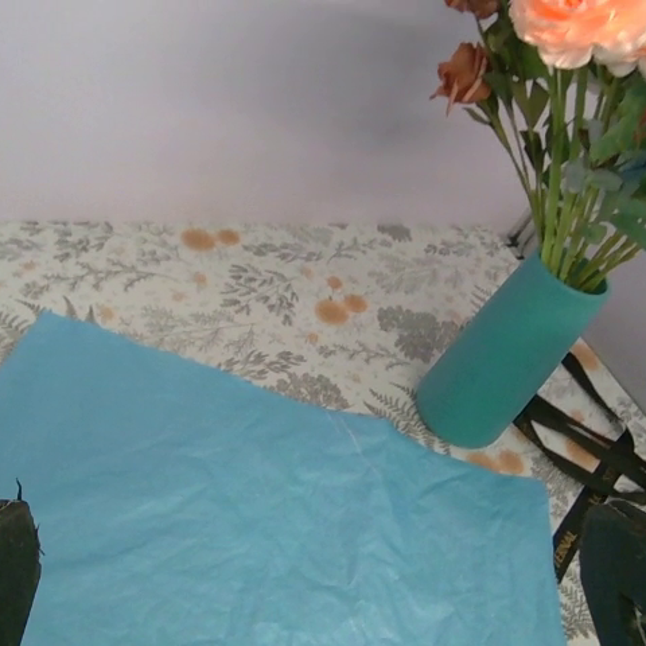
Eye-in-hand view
Prompt: To get the teal vase out of the picture by the shortest sideways route, do I slide it left or right?
Response: right

Prompt: Poking the teal vase so it moves away from the image's vertical centre line: right or left side?
Response: left

